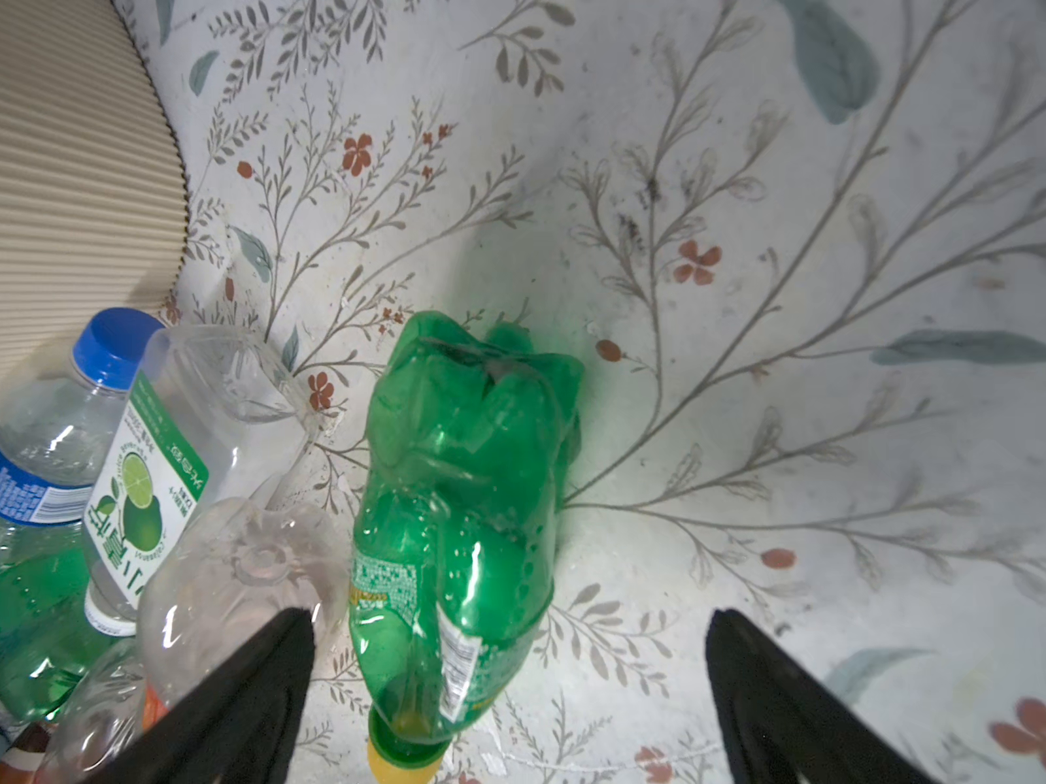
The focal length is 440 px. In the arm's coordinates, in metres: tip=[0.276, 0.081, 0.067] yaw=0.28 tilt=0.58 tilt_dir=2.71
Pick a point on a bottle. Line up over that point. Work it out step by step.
Bottle: pixel (448, 654)
Where the gripper would land: (514, 621)
Error right in the image ≈ -0.016 m
Error up in the image ≈ -0.011 m
Image right, in the arm's axes = (cos(yaw), sin(yaw)) = (cos(0.28), sin(0.28)) = (0.961, 0.276)
Image up, in the arm's axes = (-sin(yaw), cos(yaw)) = (-0.276, 0.961)
Move = error right × image right + error up × image up = -0.016 × (0.961, 0.276) + (-0.011) × (-0.276, 0.961) = (-0.012, -0.015) m
Goal = tip + move = (0.276, 0.081) + (-0.012, -0.015) = (0.264, 0.066) m
Distance to move = √((-0.012)² + (-0.015)²) = 0.019 m
Already lined up (within 0.02 m)? 0.019 < 0.02, so yes
